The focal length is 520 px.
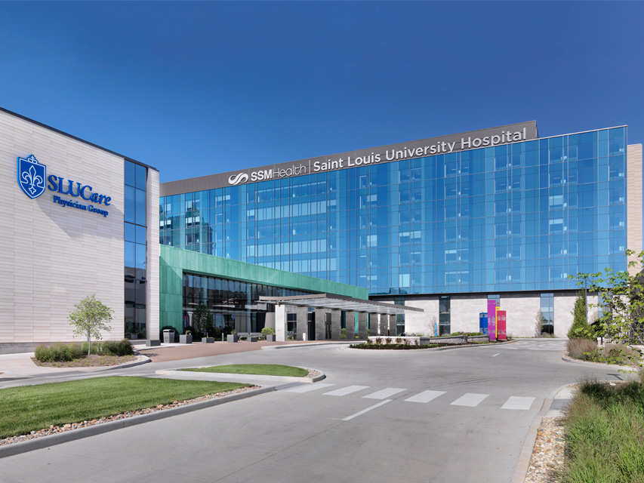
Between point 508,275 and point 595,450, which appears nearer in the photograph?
point 595,450

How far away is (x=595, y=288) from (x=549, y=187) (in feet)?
234

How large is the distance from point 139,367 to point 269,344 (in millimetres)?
18738

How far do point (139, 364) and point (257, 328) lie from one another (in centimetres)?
3750

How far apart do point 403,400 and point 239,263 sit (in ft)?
156

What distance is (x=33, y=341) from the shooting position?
34.0 metres

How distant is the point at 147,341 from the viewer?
4188cm

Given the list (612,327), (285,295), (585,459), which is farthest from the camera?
(285,295)

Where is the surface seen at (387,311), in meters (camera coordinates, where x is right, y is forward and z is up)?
(9.32, 73.53, -9.94)

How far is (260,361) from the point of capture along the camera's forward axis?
1088 inches

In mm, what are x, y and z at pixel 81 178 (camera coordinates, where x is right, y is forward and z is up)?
(-18422, 39280, 4831)

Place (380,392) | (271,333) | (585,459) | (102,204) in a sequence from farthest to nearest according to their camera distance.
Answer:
1. (271,333)
2. (102,204)
3. (380,392)
4. (585,459)

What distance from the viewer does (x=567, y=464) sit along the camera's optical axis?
7.08 meters

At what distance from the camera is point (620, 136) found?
7140cm

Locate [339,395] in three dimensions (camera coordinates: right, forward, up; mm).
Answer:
(501, 15009, -4491)

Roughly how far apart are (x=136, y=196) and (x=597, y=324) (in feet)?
136

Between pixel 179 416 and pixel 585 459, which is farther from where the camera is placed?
pixel 179 416

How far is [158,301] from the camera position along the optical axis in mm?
46617

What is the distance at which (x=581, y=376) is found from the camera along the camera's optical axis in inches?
805

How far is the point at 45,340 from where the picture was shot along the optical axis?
115 feet

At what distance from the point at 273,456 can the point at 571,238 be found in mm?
75180

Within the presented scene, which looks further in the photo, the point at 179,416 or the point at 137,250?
the point at 137,250

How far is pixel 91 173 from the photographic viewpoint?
132 ft
